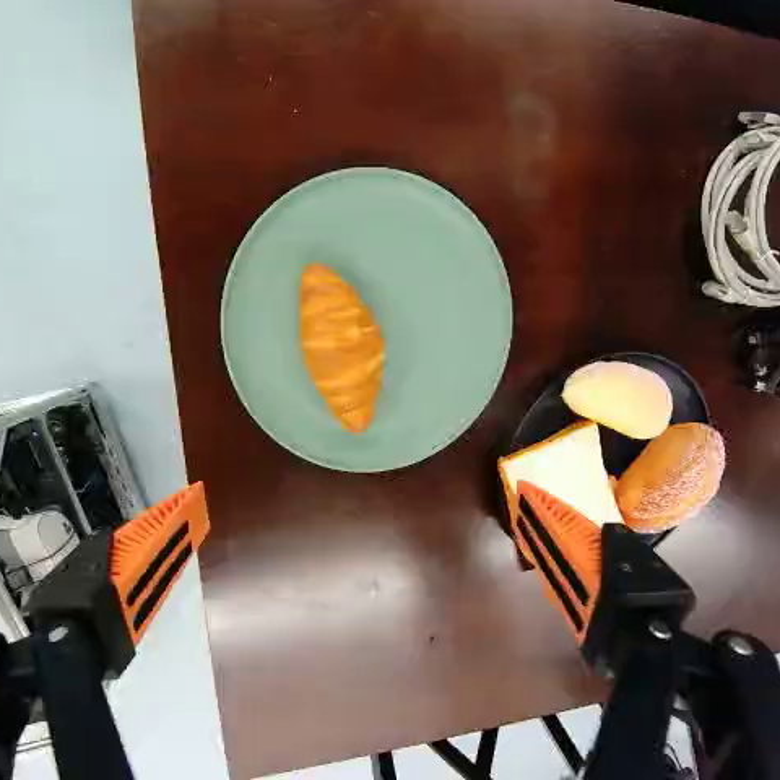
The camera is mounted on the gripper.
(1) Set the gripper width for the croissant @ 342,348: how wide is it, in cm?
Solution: 6.7 centimeters, roughly.
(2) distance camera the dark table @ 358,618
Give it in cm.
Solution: It's about 41.7 centimeters away.
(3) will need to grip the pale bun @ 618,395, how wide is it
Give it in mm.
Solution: It measures about 60 millimeters.
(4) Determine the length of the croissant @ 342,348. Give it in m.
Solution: Around 0.119 meters long.
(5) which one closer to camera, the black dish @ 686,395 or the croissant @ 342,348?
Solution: The croissant is closer to the camera.
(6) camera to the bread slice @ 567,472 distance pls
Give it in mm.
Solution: About 373 millimeters from the camera.
